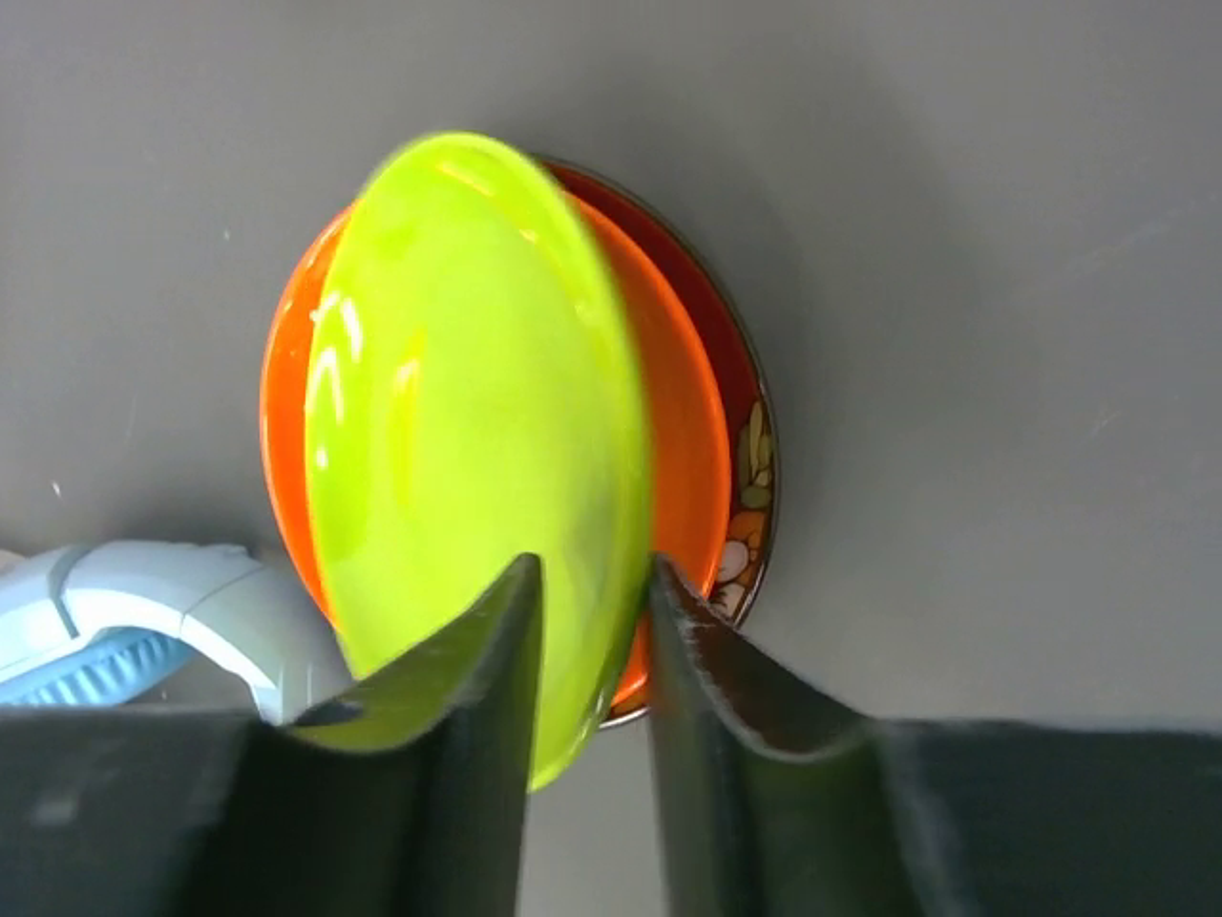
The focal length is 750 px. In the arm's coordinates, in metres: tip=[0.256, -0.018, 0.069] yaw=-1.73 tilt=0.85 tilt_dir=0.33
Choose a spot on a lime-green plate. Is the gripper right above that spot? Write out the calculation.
Lime-green plate: at (478, 421)
Going straight down, the gripper lands at: (592, 566)
Offset right in the picture ≈ -0.039 m
Offset up in the picture ≈ 0.025 m
Picture right, in the arm's axes = (cos(yaw), sin(yaw)) = (cos(-1.73), sin(-1.73)) = (-0.159, -0.987)
Picture up, in the arm's axes = (-sin(yaw), cos(yaw)) = (0.987, -0.159)
Move = offset right × picture right + offset up × picture up = -0.039 × (-0.159, -0.987) + 0.025 × (0.987, -0.159) = (0.031, 0.035) m
New position = tip + move = (0.256, -0.018) + (0.031, 0.035) = (0.287, 0.017) m
Distance to move = √(0.031² + 0.035²) = 0.047 m
Lined up (within 0.02 m)? 0.047 ≥ 0.02, so no
